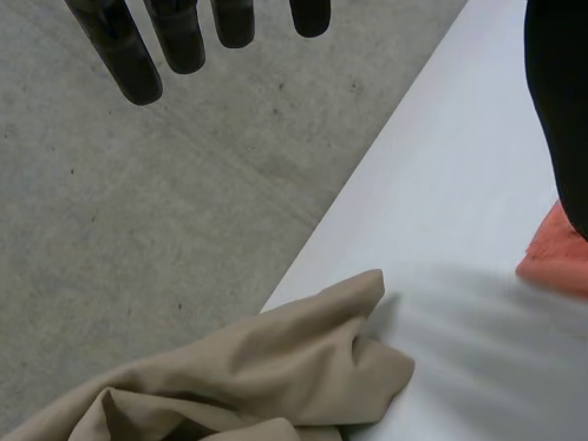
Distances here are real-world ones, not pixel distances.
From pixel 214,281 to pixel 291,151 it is 0.22 m.
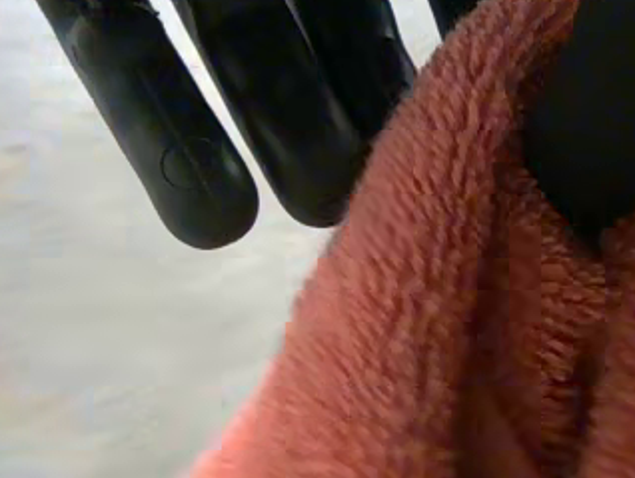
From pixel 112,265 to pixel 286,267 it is 0.13 m.
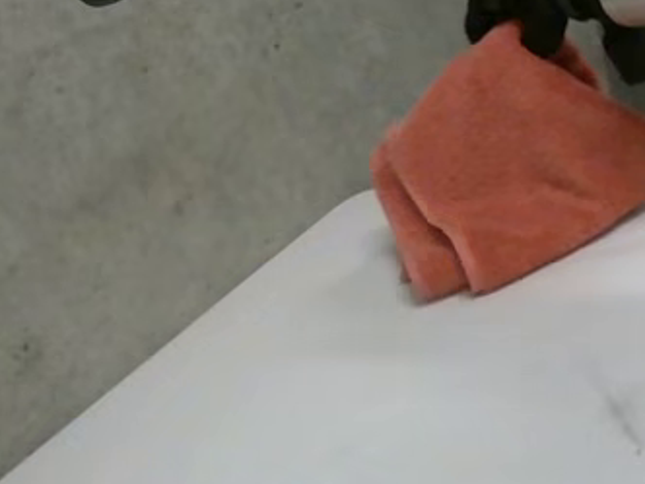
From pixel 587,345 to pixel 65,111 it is 0.53 m.
